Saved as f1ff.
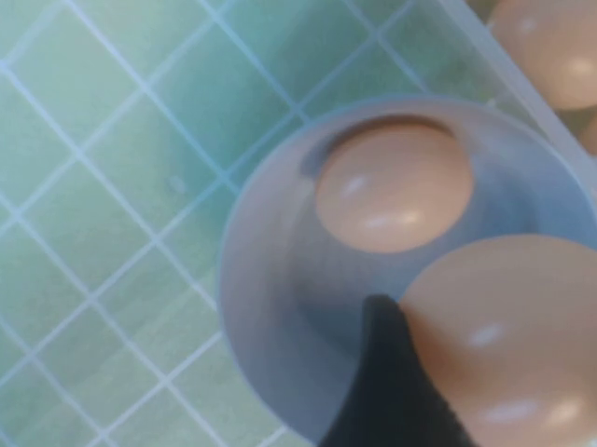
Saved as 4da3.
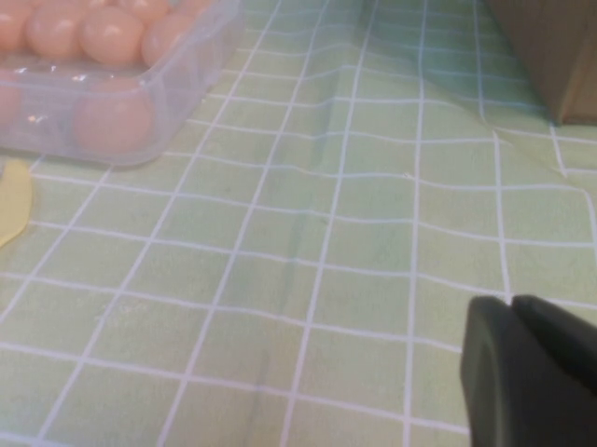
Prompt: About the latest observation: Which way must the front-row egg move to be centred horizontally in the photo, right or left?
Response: Right

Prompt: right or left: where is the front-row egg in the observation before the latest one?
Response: Right

